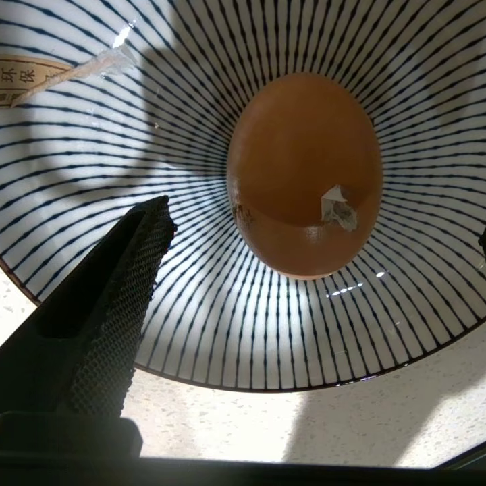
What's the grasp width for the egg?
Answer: 4.1 cm
